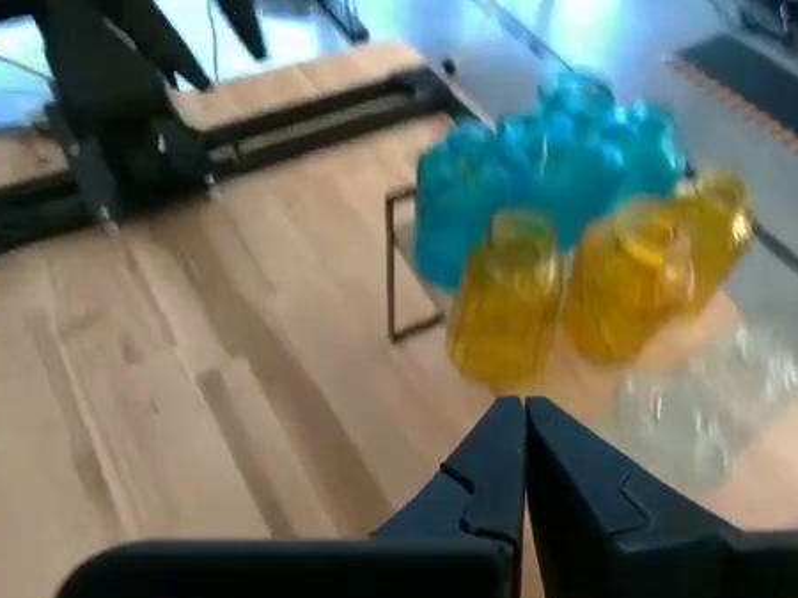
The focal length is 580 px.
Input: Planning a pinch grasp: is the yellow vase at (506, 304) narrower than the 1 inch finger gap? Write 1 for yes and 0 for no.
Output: 0
